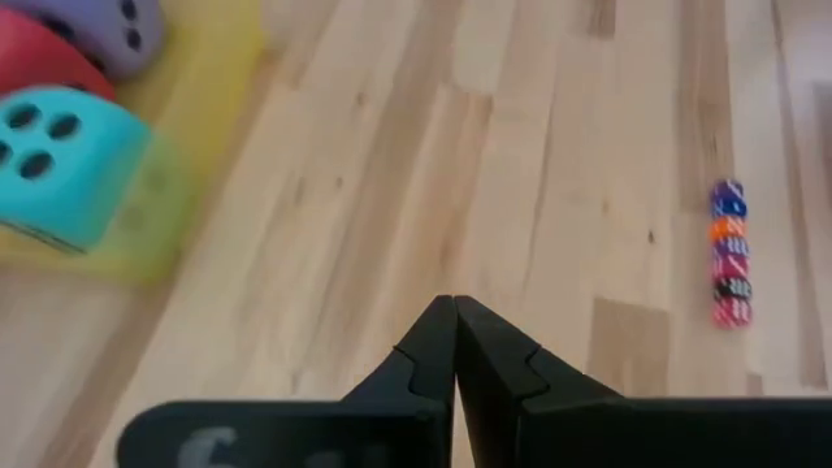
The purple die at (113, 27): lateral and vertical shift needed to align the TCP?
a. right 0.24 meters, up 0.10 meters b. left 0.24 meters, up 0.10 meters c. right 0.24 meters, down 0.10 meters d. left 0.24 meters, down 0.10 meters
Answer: b
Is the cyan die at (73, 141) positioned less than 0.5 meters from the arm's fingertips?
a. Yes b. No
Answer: a
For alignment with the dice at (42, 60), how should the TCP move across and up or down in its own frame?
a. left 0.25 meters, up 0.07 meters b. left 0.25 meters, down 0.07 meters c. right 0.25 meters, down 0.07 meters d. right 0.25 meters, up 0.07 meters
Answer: a
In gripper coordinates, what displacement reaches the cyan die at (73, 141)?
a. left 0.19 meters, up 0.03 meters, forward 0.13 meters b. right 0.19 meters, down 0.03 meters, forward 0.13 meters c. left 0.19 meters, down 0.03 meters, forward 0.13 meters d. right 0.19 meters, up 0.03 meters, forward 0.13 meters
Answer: a
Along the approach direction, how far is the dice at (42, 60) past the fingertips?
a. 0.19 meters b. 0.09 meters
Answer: a
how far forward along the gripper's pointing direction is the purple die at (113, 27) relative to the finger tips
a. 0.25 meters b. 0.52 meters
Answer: a
